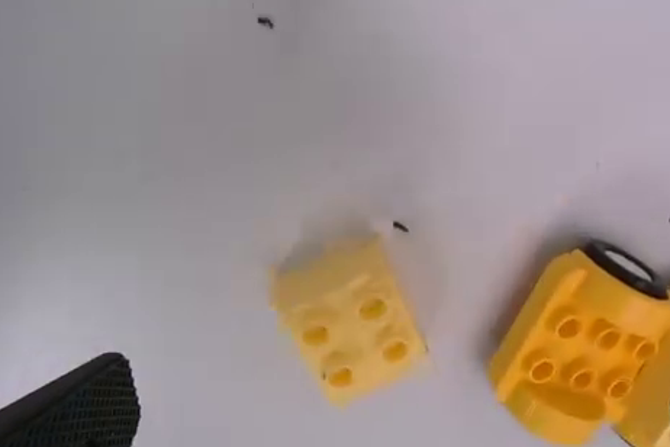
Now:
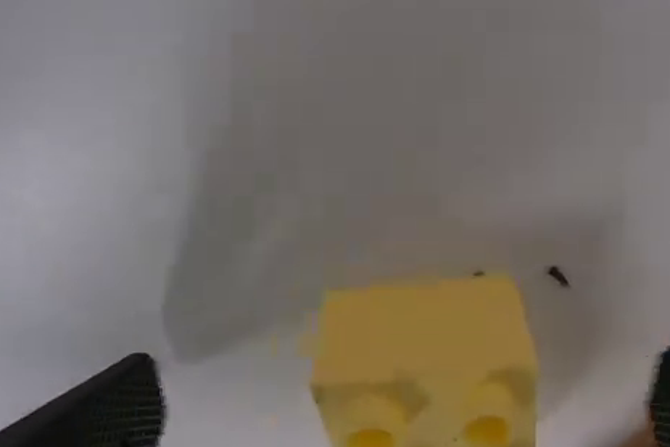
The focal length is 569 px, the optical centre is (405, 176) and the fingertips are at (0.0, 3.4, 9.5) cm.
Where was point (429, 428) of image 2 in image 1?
[346, 318]
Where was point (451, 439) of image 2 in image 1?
[359, 320]
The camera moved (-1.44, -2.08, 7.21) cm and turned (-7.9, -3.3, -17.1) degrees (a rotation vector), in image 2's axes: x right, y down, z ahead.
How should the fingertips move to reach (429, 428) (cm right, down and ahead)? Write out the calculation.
In image 1: (346, 318)
Lens distortion: small
With the camera's turn undone = (346, 318) rotated by (7.9, 3.3, 17.1) degrees = (353, 219)
Disparity in y = 219 - 428 = -209 px
Pixels from centre = 219 - 176 = 43 px
Depth = (focal length · move down - pixels from centre · move ahead) / disparity = (569 · (-2.08) - 43 · 7.21) / (-209) = (-1183.52 - 310.03) / (-209) = -1493.55 / (-209) = 7.1 cm
Right of the camera = (x - centre x) · depth / focal length = (429 - 405) · 7.1 / 569 = 0.3 cm
Down from the camera = (y - centre y) · depth / focal length = (428 - 176) · 7.1 / 569 = 3.1 cm
Offset = (right, down, depth) - fingertips = (0.3, 3.1, 7.1) - (0.0, 3.4, 9.5) = (0.3, -0.3, -2.4) cm
If I closed now, would that point be between the fingertips? maybe
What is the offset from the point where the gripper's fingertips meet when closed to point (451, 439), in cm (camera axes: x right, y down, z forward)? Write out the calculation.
In image 1: (359, 320)
Lens distortion: small
With the camera's turn undone = (359, 320) rotated by (7.9, 3.3, 17.1) degrees = (364, 225)
Disparity in y = 225 - 439 = -214 px
Pixels from centre = 225 - 176 = 49 px
Depth = (focal length · move down - pixels from centre · move ahead) / disparity = (569 · (-2.08) - 49 · 7.21) / (-214) = (-1183.52 - 353.29) / (-214) = -1536.81 / (-214) = 7.2 cm
Right of the camera = (x - centre x) · depth / focal length = (451 - 405) · 7.2 / 569 = 0.6 cm
Down from the camera = (y - centre y) · depth / focal length = (439 - 176) · 7.2 / 569 = 3.3 cm
Offset = (right, down, depth) - fingertips = (0.6, 3.3, 7.2) - (0.0, 3.4, 9.5) = (0.6, -0.1, -2.3) cm
If I closed now, would that point be between the fingertips? maybe
